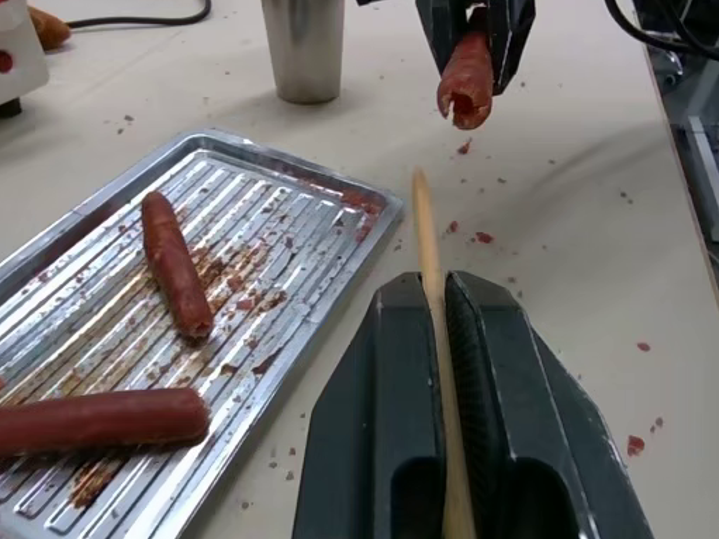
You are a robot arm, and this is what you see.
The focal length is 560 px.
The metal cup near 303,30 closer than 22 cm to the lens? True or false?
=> false
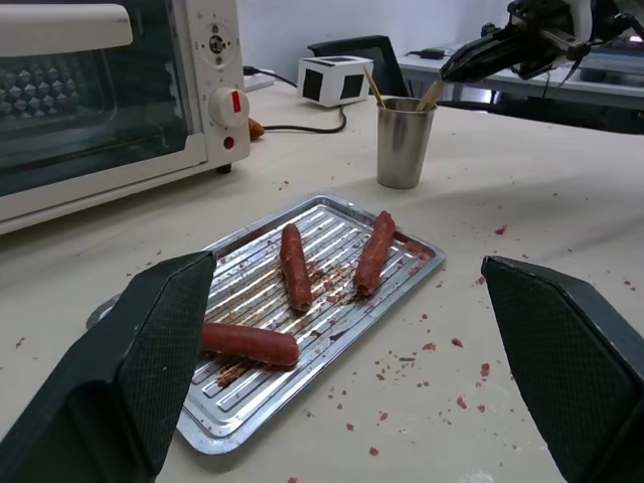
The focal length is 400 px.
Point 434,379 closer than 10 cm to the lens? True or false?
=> false
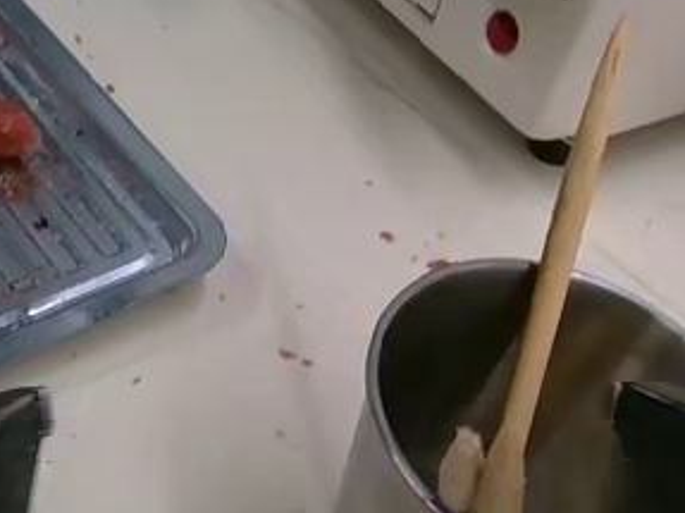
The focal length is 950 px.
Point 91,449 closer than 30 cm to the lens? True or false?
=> true
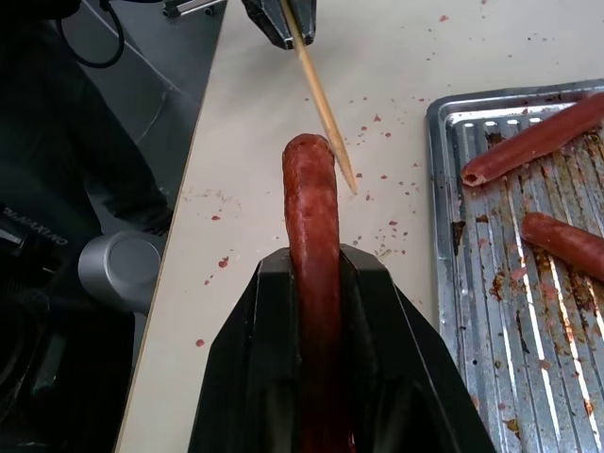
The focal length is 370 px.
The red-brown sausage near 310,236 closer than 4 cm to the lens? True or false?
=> false
